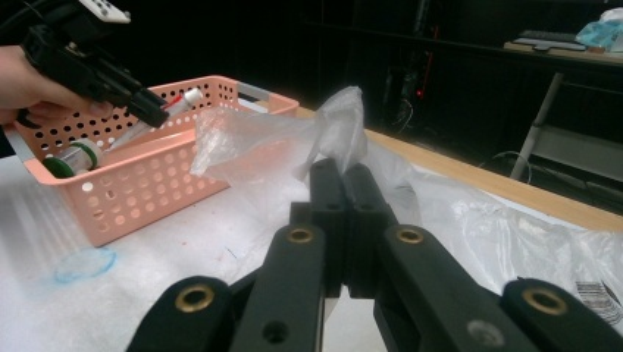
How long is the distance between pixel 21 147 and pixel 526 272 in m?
0.480

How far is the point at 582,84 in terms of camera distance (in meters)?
1.266

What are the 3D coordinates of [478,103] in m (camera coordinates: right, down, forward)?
(0.857, -0.371, 1.628)

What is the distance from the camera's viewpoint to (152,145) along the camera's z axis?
1.599 feet

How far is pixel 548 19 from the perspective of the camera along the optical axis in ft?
4.540

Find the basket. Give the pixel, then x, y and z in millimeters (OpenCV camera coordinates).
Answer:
[149, 182], at (-160, 7, 314)

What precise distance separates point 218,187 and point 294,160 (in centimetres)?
24.4

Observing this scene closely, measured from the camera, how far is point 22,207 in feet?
1.177

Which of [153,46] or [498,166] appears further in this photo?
[498,166]

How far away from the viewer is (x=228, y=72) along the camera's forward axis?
4.467 feet

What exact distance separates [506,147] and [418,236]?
5.872ft

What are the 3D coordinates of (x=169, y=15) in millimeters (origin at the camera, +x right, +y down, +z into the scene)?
(-468, -533, 1052)

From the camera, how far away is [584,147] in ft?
4.398

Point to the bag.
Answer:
(338, 123)

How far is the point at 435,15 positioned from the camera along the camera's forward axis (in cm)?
174.5

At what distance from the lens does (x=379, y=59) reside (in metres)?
1.616

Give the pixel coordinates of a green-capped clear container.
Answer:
(69, 156)

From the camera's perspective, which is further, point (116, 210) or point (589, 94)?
point (589, 94)

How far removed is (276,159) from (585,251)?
1.025 feet

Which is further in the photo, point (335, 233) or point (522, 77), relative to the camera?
point (522, 77)
